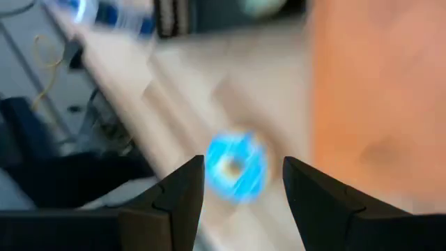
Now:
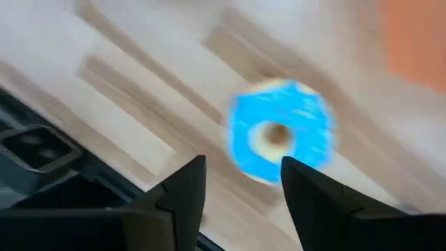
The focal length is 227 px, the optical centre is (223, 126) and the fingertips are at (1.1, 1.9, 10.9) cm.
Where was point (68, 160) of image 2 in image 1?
[124, 143]
